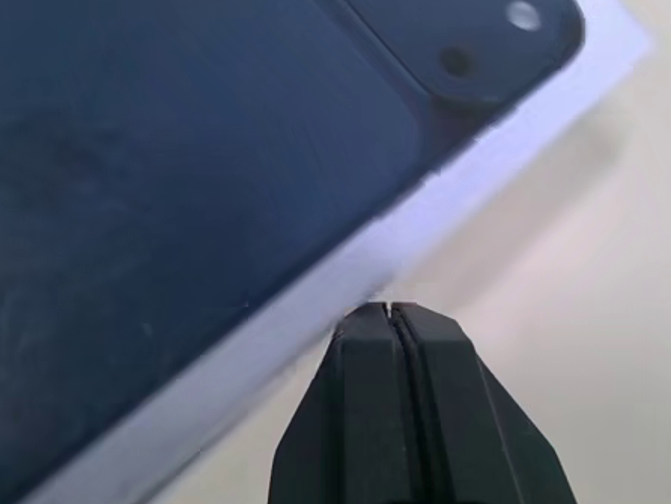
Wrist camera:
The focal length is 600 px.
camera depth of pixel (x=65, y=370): 87mm
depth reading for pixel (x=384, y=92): 112mm
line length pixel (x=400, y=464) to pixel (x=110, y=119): 73mm
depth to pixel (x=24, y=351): 87mm
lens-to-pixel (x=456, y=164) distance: 114mm
